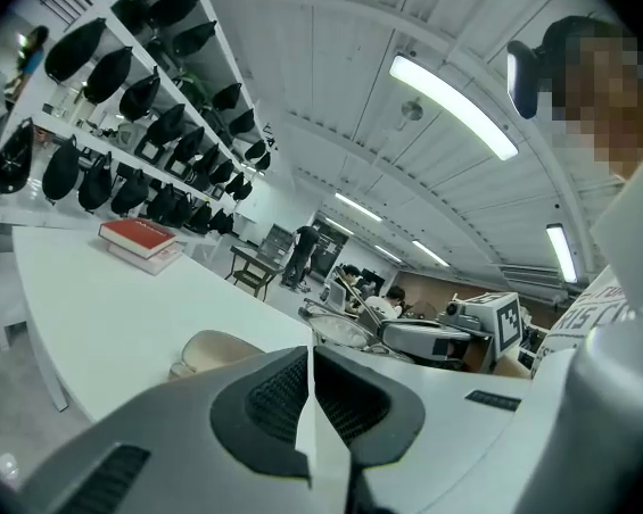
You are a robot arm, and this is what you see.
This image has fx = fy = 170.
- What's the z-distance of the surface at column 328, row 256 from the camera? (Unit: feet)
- 14.2 ft
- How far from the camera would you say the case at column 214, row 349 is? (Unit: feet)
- 0.8 ft
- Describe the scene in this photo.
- A gripper is held over white tables in a bright indoor workspace with a white ceiling and long strip lights. Two stacked books lie on the table to the left, and rows of black items hang from shelves behind it. Several people are in the room, including one standing in dark clothes in the background.
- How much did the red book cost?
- The photo can't tell me that.
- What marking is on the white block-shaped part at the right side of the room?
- It has a black and white square pattern, like a printed marker.
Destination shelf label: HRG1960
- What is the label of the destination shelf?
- The destination shelf label is HRG1960.
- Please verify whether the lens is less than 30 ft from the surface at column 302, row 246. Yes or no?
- Yes
